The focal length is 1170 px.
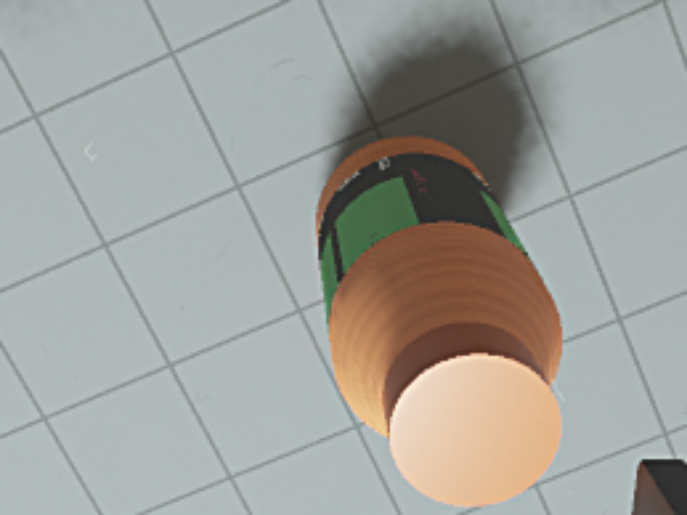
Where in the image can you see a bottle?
(438, 322)

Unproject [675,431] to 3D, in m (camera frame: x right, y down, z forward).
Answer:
(0.091, 0.048, 0.336)

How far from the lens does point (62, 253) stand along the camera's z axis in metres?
0.304

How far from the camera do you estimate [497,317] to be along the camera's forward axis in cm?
21.9

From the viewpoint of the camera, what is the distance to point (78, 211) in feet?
0.984

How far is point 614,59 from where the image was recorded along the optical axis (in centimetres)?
29.4

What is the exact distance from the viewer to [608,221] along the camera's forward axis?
1.019 ft

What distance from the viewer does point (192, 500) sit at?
13.16 inches

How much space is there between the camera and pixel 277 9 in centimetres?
28.4

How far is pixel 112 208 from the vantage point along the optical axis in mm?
300
